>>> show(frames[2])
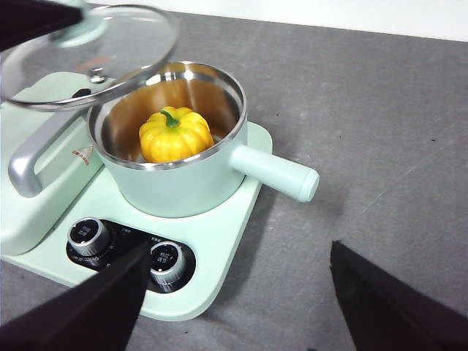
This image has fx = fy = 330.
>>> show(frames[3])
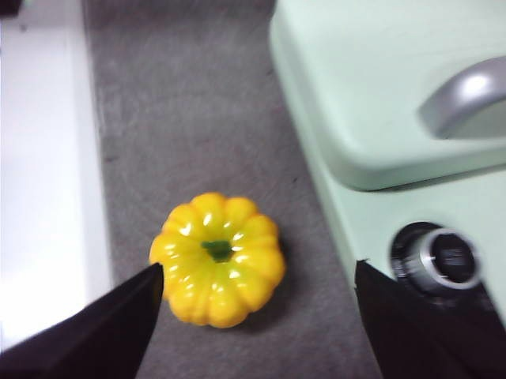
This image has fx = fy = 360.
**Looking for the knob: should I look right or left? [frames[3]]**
right

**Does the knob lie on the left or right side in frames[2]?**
left

